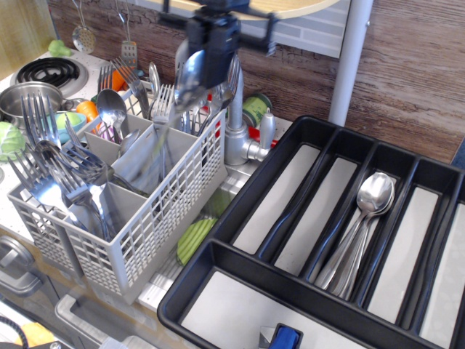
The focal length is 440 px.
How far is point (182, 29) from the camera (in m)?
0.358
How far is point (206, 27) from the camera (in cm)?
34.9
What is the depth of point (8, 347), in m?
0.261
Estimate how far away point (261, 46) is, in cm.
33.6
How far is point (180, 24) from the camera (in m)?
0.357
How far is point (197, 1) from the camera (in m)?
0.337
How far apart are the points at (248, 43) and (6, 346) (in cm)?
26.1
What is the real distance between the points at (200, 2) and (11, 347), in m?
0.266
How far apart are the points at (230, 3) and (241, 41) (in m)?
0.028
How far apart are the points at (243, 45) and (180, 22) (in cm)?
5.7
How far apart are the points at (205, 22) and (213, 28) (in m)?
0.014
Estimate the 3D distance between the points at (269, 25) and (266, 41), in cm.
1.2
